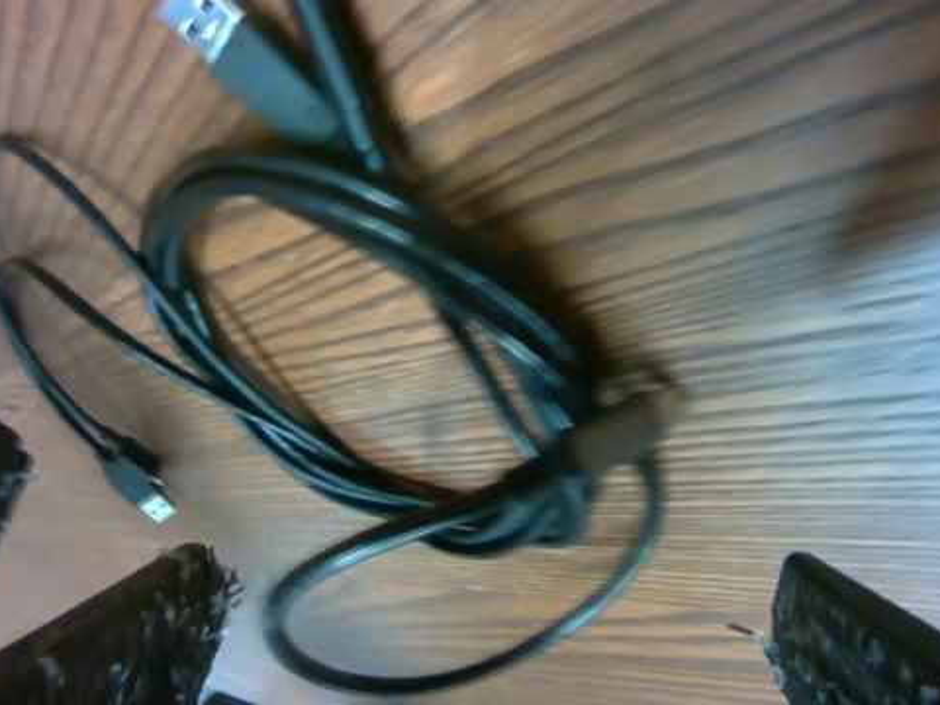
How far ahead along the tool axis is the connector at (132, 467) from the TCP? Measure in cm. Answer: 17.7 centimeters
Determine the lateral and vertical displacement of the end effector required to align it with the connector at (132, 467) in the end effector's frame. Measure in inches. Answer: left 7.1 inches, down 4.1 inches
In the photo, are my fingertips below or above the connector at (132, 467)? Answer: below
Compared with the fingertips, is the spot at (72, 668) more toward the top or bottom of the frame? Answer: bottom
